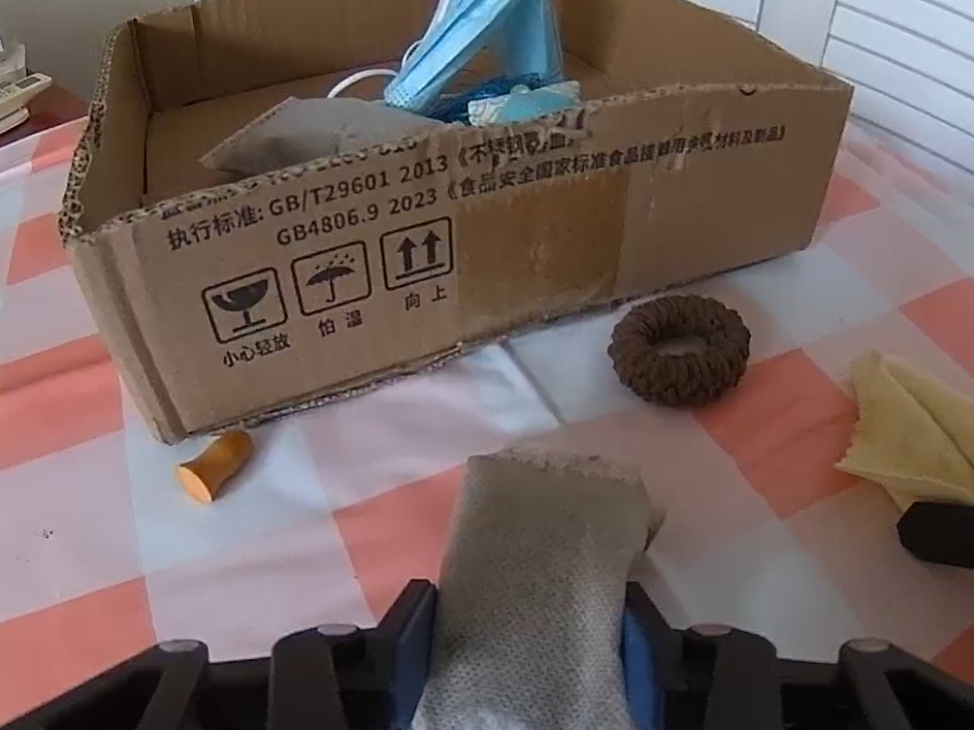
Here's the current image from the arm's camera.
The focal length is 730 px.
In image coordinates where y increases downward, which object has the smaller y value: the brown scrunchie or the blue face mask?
The blue face mask.
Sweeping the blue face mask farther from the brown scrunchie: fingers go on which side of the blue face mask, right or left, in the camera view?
Right.
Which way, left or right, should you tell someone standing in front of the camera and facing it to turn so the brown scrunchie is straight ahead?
Left.
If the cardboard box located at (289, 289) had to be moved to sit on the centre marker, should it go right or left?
Right.
